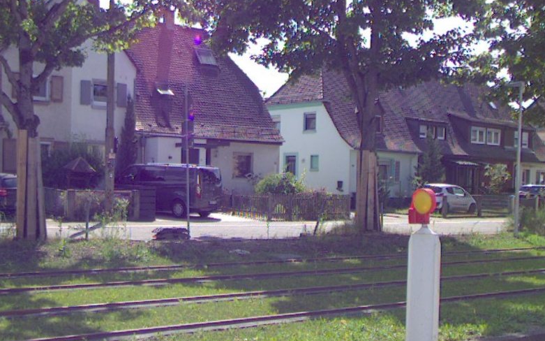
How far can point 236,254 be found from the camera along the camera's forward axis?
14047mm

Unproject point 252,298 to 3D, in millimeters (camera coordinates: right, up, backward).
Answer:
(-277, -1635, -9136)

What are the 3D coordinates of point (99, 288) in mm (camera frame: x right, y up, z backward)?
(-2379, -1563, -9170)

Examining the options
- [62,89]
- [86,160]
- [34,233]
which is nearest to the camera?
[34,233]

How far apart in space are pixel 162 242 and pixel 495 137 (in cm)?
4177

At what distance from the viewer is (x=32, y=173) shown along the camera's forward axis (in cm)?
1433

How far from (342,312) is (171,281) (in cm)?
296

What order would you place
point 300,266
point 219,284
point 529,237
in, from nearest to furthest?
point 219,284 < point 300,266 < point 529,237

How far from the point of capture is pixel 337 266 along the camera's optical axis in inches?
506

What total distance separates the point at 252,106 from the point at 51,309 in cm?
2915

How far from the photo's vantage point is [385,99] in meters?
45.6

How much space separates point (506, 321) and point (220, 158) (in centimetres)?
2683

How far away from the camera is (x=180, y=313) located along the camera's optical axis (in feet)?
25.9

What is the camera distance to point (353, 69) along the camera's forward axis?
20.8 m

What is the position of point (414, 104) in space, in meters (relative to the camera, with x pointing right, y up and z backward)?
(9.24, 4.19, -47.70)

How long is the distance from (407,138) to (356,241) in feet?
89.4

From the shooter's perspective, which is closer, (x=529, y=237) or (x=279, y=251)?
(x=279, y=251)

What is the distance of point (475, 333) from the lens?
685cm

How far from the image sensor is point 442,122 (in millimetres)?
47403

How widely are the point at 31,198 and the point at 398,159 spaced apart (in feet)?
103

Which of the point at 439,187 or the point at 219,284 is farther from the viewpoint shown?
the point at 439,187

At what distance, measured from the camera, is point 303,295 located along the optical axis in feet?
31.1

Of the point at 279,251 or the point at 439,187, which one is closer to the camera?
the point at 279,251
